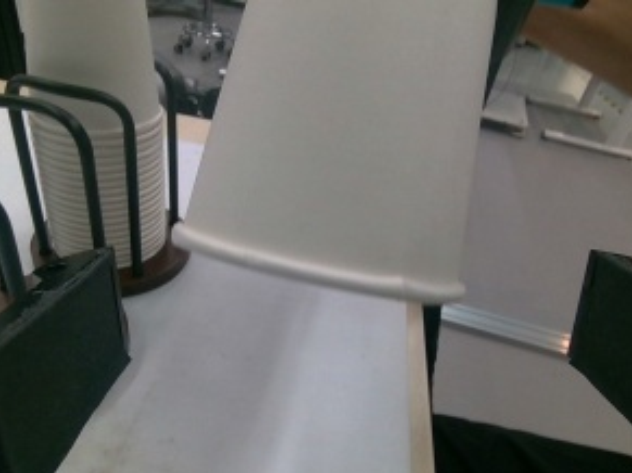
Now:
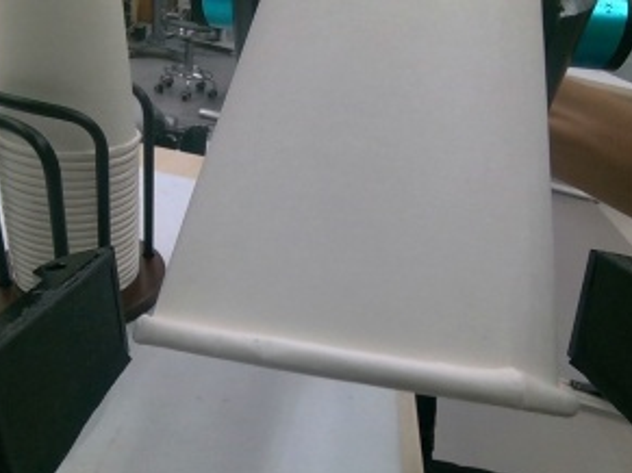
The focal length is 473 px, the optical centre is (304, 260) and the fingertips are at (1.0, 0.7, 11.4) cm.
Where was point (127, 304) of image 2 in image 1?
[153, 272]
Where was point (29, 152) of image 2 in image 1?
[63, 132]
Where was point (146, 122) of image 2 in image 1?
[168, 95]
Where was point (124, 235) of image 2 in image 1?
[152, 206]
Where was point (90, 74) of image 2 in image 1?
[114, 56]
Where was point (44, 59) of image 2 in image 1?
[73, 44]
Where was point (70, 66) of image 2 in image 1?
[97, 49]
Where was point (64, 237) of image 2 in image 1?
[98, 210]
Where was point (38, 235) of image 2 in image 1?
[74, 208]
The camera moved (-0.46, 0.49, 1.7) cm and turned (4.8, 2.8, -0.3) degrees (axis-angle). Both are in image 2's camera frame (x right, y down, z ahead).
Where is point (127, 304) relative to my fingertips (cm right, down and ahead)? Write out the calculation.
Match in image 1: (153, 272)
Lens distortion: small
Without the rotation = (153, 272) rotated by (-4.8, -2.8, 0.3) degrees = (126, 312)
Disparity in y = 312 − 304 = 8 px, too small to triangulate
Estimated depth ≈ 29.2 cm
Right of the camera = (x − centre x) × depth ÷ focal length = (127 − 304) × 29.2 ÷ 473 = -10.9 cm
Down from the camera = (y − centre y) × depth ÷ focal length = (304 − 260) × 29.2 ÷ 473 = 2.7 cm
From the fingertips = (right, down, depth) − fingertips = (-10.9, 2.7, 29.2) − (1.0, 0.7, 11.4) = (-11.9, 2.0, 17.8) cm
Between the fingers? no
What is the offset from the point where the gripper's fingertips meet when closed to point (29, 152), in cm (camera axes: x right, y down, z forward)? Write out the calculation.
Match in image 1: (63, 132)
Lens distortion: small, but the point shifts too little to triangulate reliably
Estimated depth ≈ 23.4 cm
Right of the camera = (x − centre x) × depth ÷ focal length = (29 − 304) × 23.4 ÷ 473 = -13.6 cm
Down from the camera = (y − centre y) × depth ÷ focal length = (152 − 260) × 23.4 ÷ 473 = -5.3 cm
From the fingertips = (right, down, depth) − fingertips = (-13.6, -5.3, 23.4) − (1.0, 0.7, 11.4) = (-14.6, -6.0, 12.0) cm
Between the fingers? no
